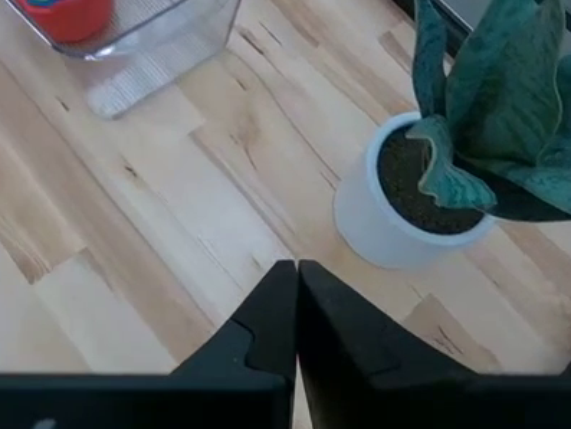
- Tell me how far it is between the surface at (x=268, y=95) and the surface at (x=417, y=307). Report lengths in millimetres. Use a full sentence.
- Measured point to point, the surface at (x=268, y=95) and the surface at (x=417, y=307) are 209mm apart.
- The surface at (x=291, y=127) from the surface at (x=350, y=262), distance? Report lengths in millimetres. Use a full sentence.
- distance from the surface at (x=291, y=127) to the surface at (x=350, y=262) is roughly 122mm
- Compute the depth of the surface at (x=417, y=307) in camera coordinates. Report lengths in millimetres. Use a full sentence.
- The depth of the surface at (x=417, y=307) is 360mm.
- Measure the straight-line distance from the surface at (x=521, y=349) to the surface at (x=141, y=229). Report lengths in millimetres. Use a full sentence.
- The distance of the surface at (x=521, y=349) from the surface at (x=141, y=229) is about 300mm.
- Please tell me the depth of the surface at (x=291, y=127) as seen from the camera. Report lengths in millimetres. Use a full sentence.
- The distance between the lens and the surface at (x=291, y=127) is 389mm.
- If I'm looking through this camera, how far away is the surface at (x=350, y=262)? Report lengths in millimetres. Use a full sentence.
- The surface at (x=350, y=262) lies at roughly 361mm from the camera.
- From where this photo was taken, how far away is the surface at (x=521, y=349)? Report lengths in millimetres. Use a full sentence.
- Along the camera's viewing axis, the surface at (x=521, y=349) is 366mm out.
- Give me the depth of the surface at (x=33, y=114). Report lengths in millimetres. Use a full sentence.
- The surface at (x=33, y=114) lies at roughly 347mm from the camera.
